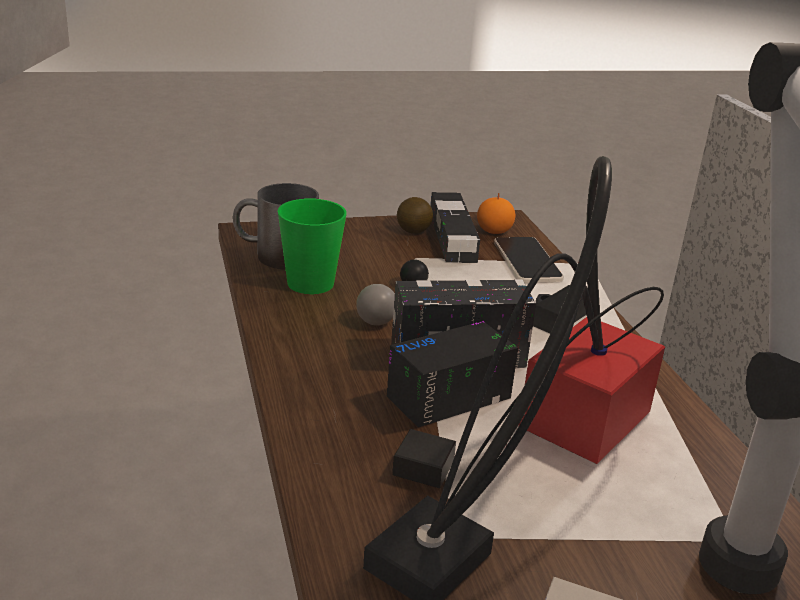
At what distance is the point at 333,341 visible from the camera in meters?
1.14

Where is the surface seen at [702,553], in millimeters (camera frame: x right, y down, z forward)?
(272, 228, 830)

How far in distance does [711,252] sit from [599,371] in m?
0.76

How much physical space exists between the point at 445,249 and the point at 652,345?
1.421 ft

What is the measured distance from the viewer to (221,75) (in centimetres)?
524.2

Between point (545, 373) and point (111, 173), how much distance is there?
3.39 metres

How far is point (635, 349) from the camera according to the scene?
994 mm

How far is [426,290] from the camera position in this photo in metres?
1.08

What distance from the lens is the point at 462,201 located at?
4.840 ft

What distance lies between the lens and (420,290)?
1.08 meters

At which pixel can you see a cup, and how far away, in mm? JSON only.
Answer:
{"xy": [311, 243], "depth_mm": 1201}

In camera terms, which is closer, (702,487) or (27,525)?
(702,487)

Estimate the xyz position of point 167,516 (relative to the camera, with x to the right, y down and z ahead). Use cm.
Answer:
(-51.2, 47.6, 203.2)

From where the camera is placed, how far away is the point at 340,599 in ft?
2.54

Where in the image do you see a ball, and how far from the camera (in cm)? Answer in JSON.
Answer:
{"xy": [414, 215], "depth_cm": 141.1}

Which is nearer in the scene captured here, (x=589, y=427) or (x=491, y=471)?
(x=491, y=471)

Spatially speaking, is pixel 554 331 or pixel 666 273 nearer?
pixel 554 331

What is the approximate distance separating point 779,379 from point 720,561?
0.623ft

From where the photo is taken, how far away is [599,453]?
0.95 meters
